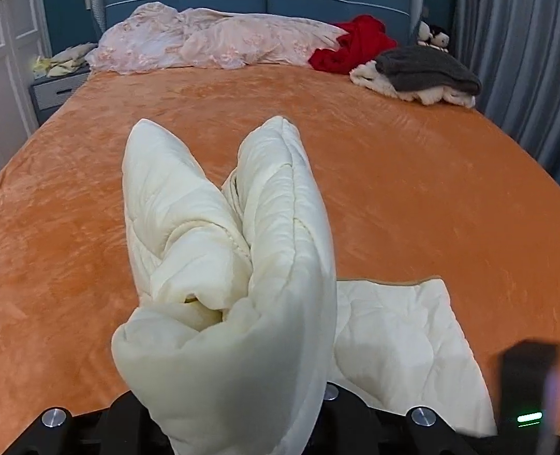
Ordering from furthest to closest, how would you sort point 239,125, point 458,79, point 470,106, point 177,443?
point 470,106 → point 458,79 → point 239,125 → point 177,443

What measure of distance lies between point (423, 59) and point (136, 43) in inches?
46.97

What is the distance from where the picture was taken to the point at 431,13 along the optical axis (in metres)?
1.695

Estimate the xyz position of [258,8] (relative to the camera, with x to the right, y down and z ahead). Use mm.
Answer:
(-78, -1204, 1463)

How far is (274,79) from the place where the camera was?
1088mm

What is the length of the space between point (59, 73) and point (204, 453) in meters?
1.997

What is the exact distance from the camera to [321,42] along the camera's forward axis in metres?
1.299

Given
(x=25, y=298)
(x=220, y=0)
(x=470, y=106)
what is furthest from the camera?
(x=220, y=0)

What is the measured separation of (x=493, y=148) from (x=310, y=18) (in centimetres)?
119.4

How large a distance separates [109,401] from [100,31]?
6.103 feet

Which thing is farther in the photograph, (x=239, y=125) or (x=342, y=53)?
(x=342, y=53)

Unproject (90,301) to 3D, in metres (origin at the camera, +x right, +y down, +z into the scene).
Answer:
(-0.250, 0.095, 0.365)

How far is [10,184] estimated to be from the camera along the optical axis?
1.773ft

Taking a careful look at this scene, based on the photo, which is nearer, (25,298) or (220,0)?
(25,298)

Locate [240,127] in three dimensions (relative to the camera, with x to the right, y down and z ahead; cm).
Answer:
(-9.3, -25.0, 76.6)

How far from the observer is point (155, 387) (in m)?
0.056

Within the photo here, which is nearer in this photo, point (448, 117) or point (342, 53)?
point (448, 117)

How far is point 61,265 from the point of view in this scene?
1.313 feet

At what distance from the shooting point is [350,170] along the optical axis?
2.137 ft

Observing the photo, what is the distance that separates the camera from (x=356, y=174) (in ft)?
2.095

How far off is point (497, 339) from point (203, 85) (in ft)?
3.566

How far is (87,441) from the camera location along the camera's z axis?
2.27 inches

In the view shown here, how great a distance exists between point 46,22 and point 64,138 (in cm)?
153.9
